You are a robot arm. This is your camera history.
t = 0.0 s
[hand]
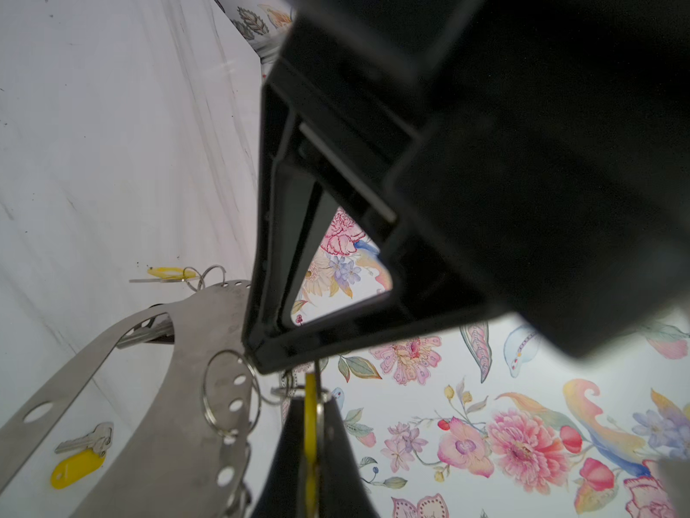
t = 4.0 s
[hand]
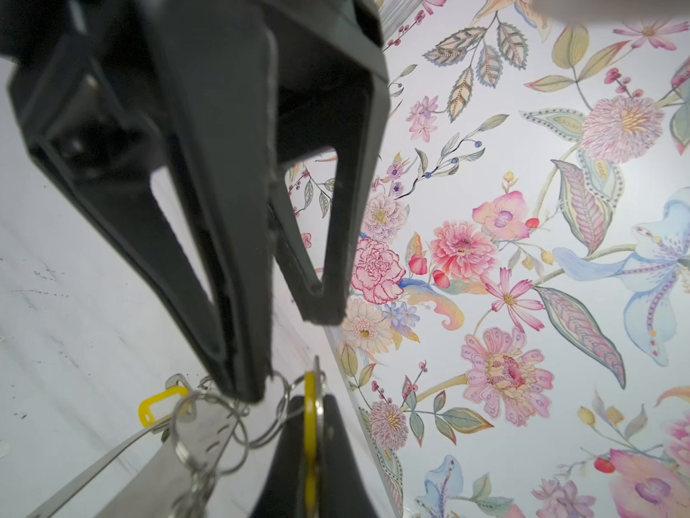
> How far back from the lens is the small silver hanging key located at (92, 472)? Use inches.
about 10.6 inches
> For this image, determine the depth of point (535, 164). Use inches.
about 21.9 inches
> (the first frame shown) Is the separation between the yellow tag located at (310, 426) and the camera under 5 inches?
yes
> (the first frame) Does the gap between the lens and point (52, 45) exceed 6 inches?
yes
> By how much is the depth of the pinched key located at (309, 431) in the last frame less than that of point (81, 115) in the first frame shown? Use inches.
8.2 inches
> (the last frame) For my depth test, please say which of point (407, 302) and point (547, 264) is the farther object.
point (407, 302)
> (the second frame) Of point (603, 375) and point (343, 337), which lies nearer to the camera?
point (603, 375)
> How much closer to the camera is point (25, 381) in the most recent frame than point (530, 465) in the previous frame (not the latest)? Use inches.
13.2 inches
